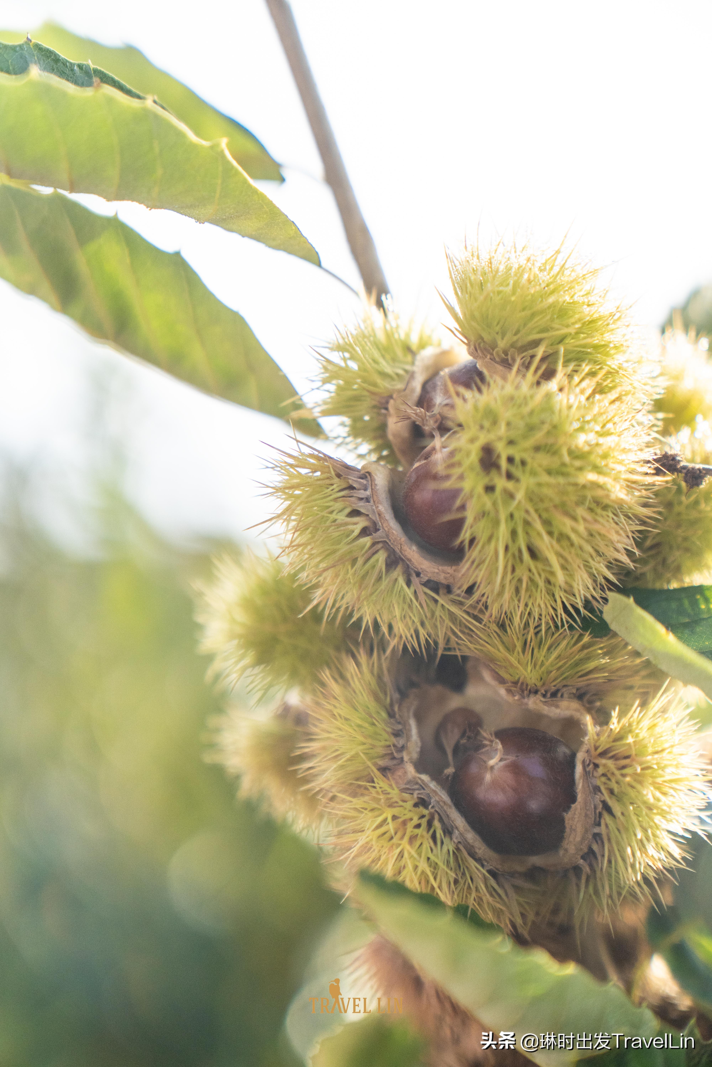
From the image, the width of the brown chestnut nut near (517, 791) is estimated at 27 mm.
The width of the green spiny husk near (548, 493) is 48 mm.
